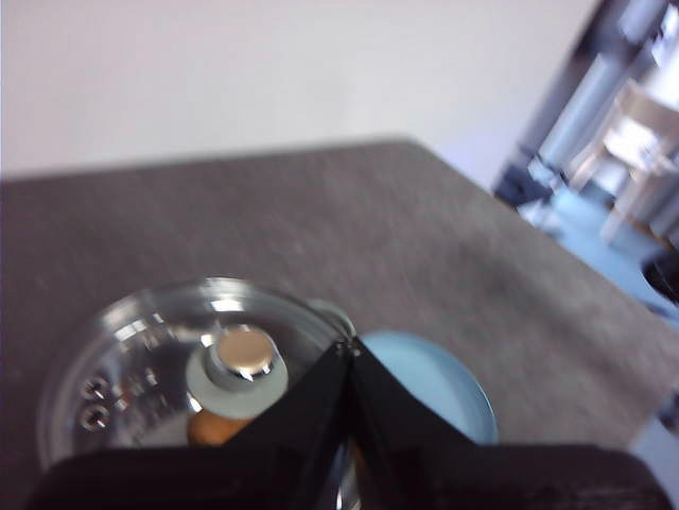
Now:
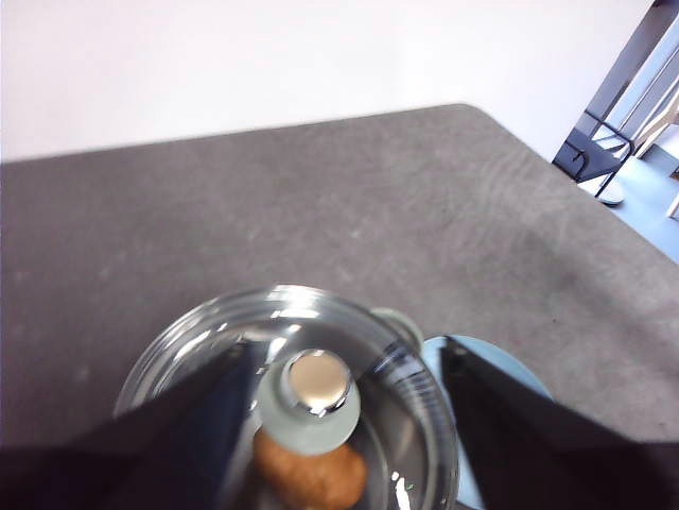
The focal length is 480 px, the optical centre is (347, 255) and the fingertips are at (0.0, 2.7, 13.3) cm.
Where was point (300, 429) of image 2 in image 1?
[231, 397]
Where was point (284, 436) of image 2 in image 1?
[216, 404]
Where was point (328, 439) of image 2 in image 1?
[257, 404]
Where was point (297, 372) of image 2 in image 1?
[226, 345]
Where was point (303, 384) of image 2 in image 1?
[231, 354]
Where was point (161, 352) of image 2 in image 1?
[93, 340]
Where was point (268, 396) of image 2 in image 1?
[199, 371]
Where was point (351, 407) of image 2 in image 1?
[278, 377]
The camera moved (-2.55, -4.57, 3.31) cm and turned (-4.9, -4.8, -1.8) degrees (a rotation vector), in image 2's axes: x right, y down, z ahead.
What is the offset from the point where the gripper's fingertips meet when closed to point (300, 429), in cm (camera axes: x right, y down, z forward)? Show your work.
Same point in image 1: (231, 397)
Lens distortion: small
Corrected for the turn = (231, 397) rotated by (4.9, 4.8, 1.8) degrees = (271, 348)
Shift in y = 348 - 429 = -81 px
Pixels from centre = 348 - 255 = 93 px
Depth = (focal length * move down - pixels from centre * move ahead) / shift = (480 * (-4.57) - 93 * 3.31) / (-81) = (-2193.6 - 307.83) / (-81) = -2501.43 / (-81) = 30.9 cm
Right of the camera = (x - centre x) * depth / focal length = (300 - 347) * 30.9 / 480 = -3.0 cm
Down from the camera = (y - centre y) * depth / focal length = (429 - 255) * 30.9 / 480 = 11.2 cm
From the fingertips = (right, down, depth) - fingertips = (-3.0, 11.2, 30.9) - (0.0, 2.7, 13.3) = (-3.0, 8.5, 17.6) cm
If I closed now, would that point be between the fingertips? no
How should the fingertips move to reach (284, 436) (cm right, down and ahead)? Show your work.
Same point in image 1: (216, 404)
Lens distortion: small
Corrected for the turn = (216, 404) rotated by (4.9, 4.8, 1.8) degrees = (257, 354)
Shift in y = 354 - 436 = -82 px
Pixels from centre = 354 - 255 = 99 px
Depth = (focal length * move down - pixels from centre * move ahead) / shift = (480 * (-4.57) - 99 * 3.31) / (-82) = (-2193.6 - 327.69) / (-82) = -2521.29 / (-82) = 30.7 cm
Right of the camera = (x - centre x) * depth / focal length = (284 - 347) * 30.7 / 480 = -4.0 cm
Down from the camera = (y - centre y) * depth / focal length = (436 - 255) * 30.7 / 480 = 11.6 cm
From the fingertips = (right, down, depth) - fingertips = (-4.0, 11.6, 30.7) - (0.0, 2.7, 13.3) = (-4.0, 8.9, 17.4) cm
If I closed now, would that point be between the fingertips? no
